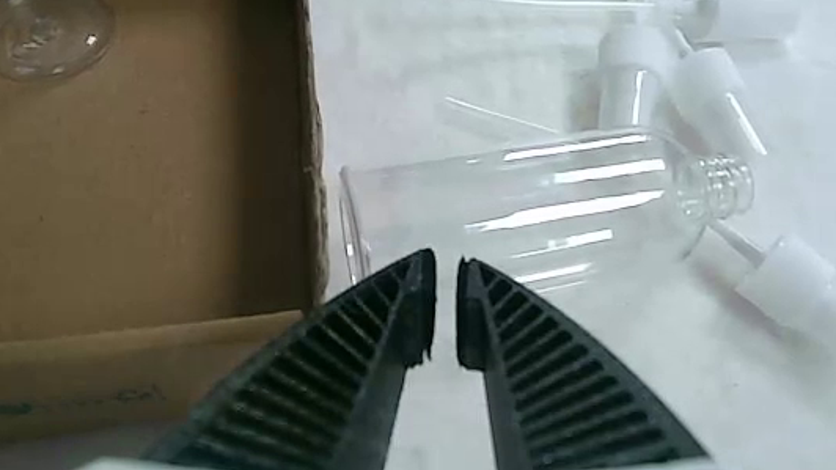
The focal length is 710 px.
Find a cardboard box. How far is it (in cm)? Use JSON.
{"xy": [143, 192], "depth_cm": 20.1}
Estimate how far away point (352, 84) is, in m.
0.231
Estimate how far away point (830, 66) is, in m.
0.270
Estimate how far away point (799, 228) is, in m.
0.229
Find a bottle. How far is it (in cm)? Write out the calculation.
Location: (577, 211)
Edge pixels: (346, 245), (754, 186)
Size in pixels = √((754 − 346)² + (245 − 186)²) = 412 px
Real size ≈ 12.3 cm
Distance = focal length × real size / size in pixels = 710 × 12.3 / 412 = 21.2 cm
